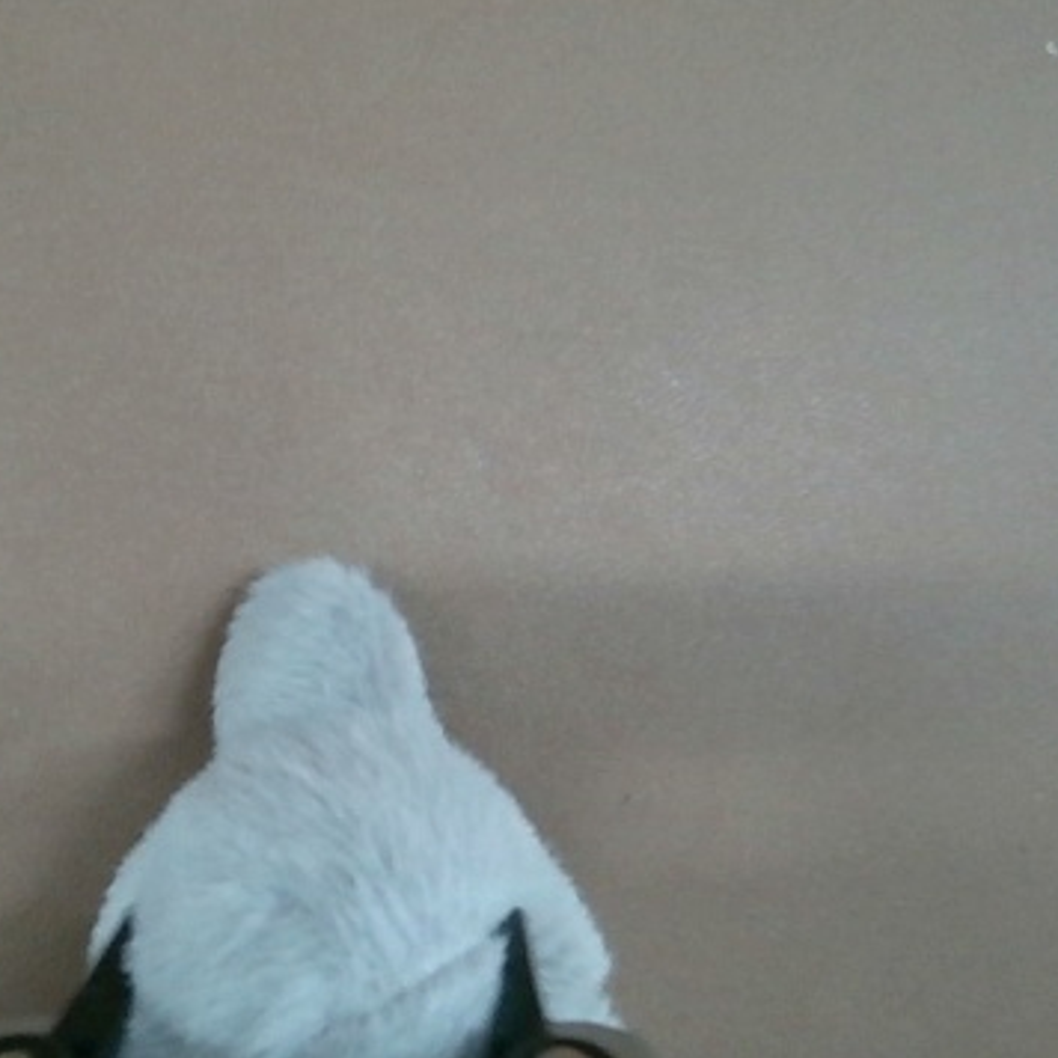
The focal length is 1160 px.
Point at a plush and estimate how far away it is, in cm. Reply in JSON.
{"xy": [319, 893], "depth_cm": 13.8}
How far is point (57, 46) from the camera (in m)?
0.174
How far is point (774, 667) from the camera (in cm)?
20.4
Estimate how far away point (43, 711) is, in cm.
17.4
